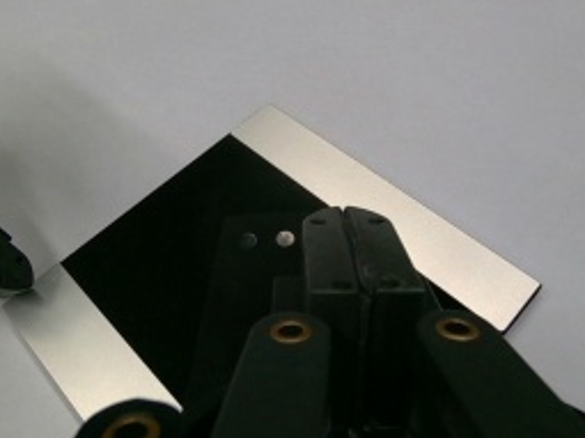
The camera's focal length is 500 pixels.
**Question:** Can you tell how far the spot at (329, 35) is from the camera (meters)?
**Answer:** 0.297 m

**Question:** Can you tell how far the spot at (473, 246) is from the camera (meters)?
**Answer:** 0.211 m

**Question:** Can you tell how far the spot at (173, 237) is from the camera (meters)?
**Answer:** 0.223 m

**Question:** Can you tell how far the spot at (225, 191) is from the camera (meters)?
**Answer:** 0.235 m

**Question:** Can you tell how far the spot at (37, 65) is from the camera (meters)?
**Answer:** 0.301 m

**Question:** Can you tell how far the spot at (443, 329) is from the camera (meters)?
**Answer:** 0.071 m

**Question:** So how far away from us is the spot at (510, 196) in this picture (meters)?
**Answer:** 0.226 m

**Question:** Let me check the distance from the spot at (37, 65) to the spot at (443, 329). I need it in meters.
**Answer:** 0.309 m

